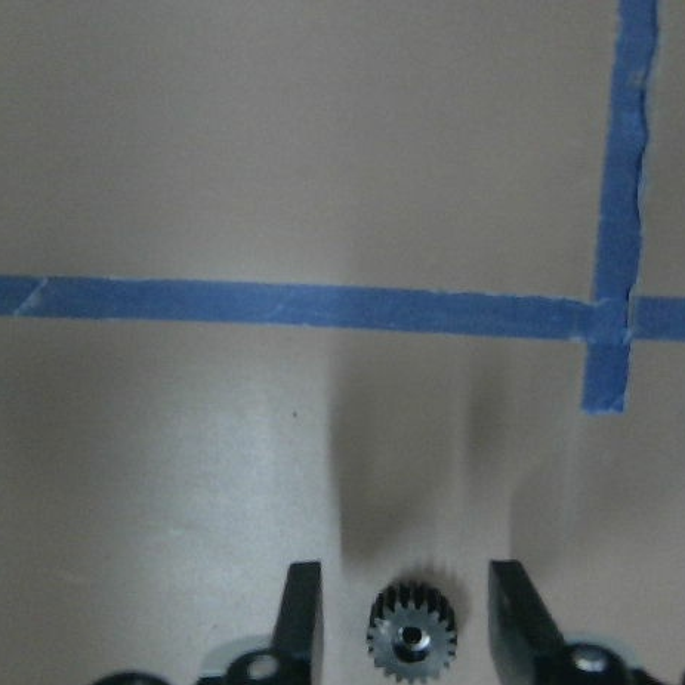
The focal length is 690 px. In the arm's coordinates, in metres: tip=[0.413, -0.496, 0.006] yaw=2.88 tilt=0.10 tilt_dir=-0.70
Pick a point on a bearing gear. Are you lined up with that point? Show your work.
Bearing gear: pixel (412, 632)
Going straight down, the gripper lands at: (405, 588)
Gap right in the picture: about 0.002 m
Gap up in the picture: about -0.011 m
Picture right, in the arm's axes = (cos(yaw), sin(yaw)) = (cos(2.88), sin(2.88)) = (-0.966, 0.259)
Picture up, in the arm's axes = (-sin(yaw), cos(yaw)) = (-0.259, -0.966)
Move = gap right * picture right + gap up * picture up = 0.002 * (-0.966, 0.259) + (-0.011) * (-0.259, -0.966) = (0.001, 0.011) m
Target = tip + move = (0.413, -0.496) + (0.001, 0.011) = (0.414, -0.485) m
Length of the move = sqrt(0.001^2 + 0.011^2) = 0.011 m
Lined up (within 0.02 m)? 0.011 < 0.02, so yes
